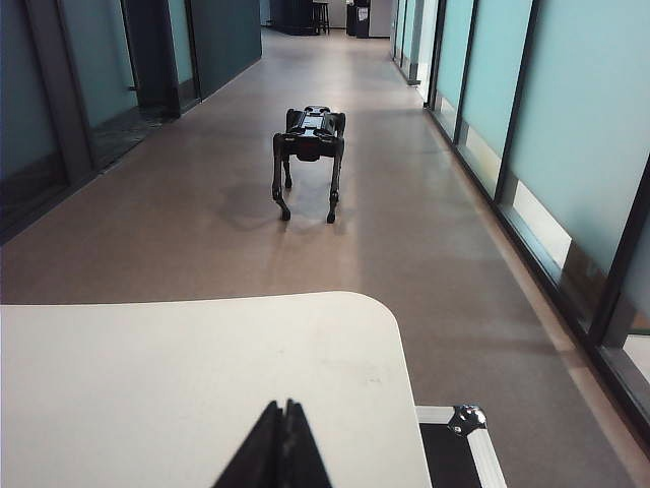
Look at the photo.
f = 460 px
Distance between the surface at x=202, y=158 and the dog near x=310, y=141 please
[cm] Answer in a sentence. That's roughly 140 centimetres.
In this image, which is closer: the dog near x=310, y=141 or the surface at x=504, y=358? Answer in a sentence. The closer one is the surface at x=504, y=358.
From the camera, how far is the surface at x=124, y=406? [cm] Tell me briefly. Around 30 centimetres.
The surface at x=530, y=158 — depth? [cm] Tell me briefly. Looks like 213 centimetres.
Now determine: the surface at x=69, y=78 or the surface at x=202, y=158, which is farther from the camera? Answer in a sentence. The surface at x=202, y=158 is the more distant one.
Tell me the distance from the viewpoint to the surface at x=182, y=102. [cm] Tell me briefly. Around 455 centimetres.
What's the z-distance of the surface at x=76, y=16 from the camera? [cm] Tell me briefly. 282 centimetres or so.
